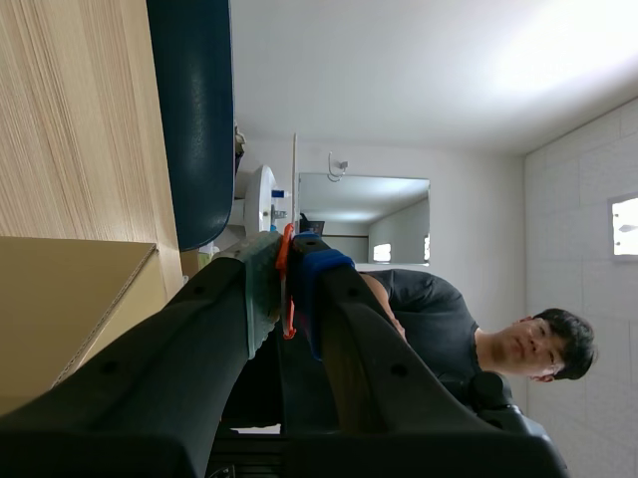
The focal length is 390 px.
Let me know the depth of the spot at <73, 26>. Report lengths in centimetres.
29.6 centimetres
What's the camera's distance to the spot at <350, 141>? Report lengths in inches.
104.8 inches
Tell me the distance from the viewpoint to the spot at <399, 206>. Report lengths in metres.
3.027 metres
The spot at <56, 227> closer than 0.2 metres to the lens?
no
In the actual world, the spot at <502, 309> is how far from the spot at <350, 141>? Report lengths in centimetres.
153.5 centimetres
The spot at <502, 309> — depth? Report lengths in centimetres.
262.5 centimetres
